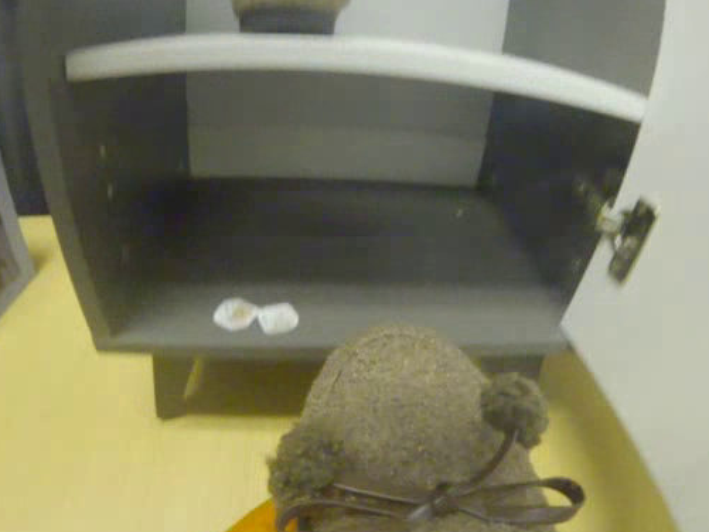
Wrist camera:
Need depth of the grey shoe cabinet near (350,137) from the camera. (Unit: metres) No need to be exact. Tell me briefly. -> The grey shoe cabinet near (350,137) lies at roughly 0.52m from the camera.
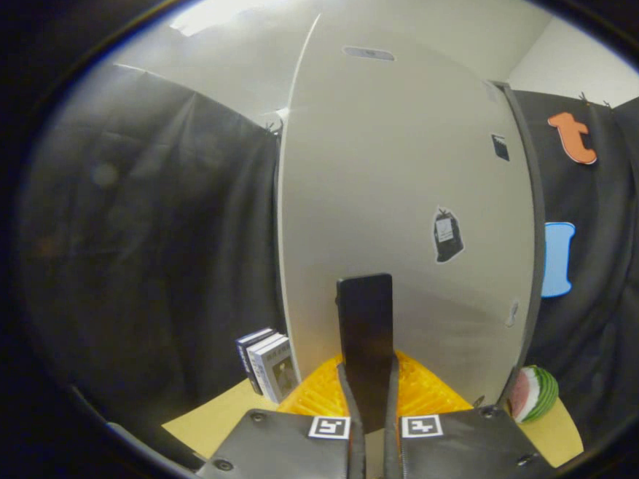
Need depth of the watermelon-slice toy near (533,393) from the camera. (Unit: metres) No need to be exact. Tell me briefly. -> The watermelon-slice toy near (533,393) lies at roughly 0.29m from the camera.
